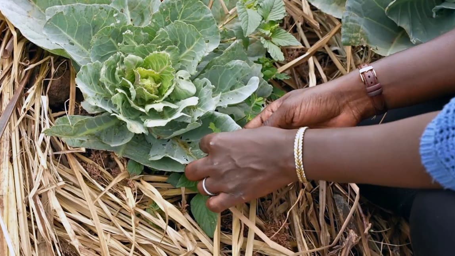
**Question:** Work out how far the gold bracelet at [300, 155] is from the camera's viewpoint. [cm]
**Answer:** About 77.2 centimetres

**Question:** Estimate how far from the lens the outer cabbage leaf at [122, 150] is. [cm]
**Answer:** About 87.5 centimetres

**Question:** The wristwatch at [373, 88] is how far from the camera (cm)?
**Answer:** About 84.5 centimetres

